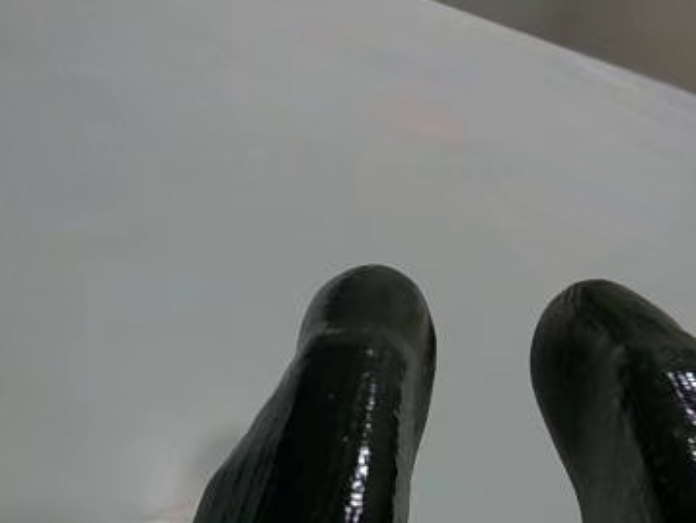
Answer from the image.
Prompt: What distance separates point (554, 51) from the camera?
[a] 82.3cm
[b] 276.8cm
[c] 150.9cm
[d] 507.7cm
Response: a

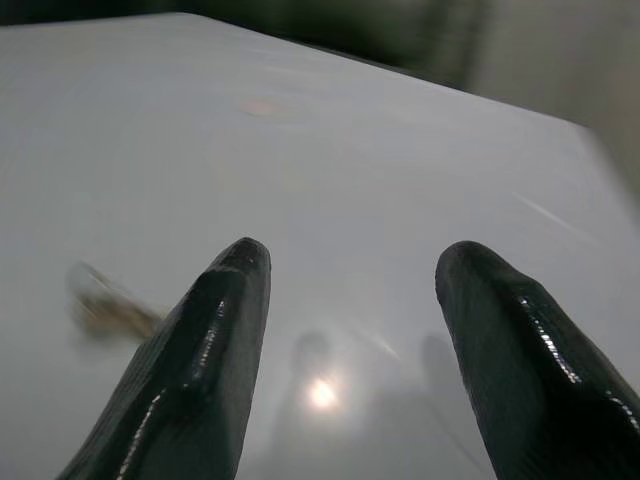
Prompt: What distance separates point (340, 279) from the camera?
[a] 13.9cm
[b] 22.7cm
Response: b

